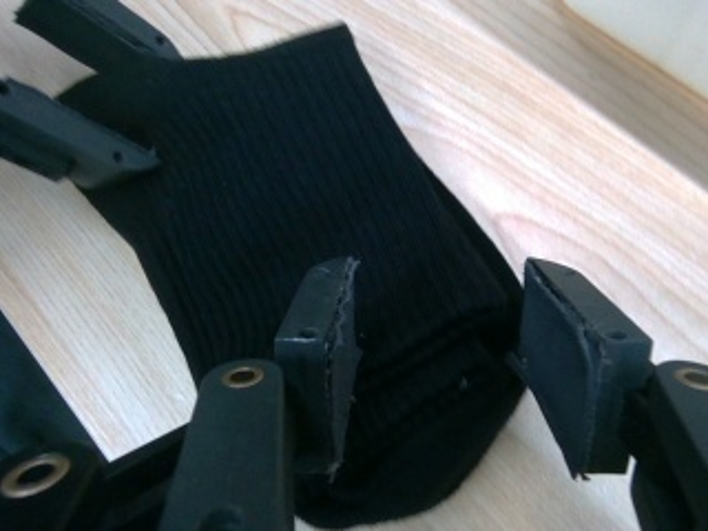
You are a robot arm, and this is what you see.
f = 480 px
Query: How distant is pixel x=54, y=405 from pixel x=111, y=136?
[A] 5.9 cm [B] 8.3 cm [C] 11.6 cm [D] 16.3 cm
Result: D
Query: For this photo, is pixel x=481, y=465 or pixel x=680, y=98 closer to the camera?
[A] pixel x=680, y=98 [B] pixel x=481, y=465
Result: B
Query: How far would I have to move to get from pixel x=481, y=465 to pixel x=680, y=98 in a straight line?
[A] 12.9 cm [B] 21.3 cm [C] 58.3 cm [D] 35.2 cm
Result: A
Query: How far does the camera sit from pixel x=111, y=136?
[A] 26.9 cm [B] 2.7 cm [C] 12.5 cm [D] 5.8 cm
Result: C
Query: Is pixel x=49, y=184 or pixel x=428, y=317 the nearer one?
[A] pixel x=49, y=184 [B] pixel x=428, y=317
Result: B
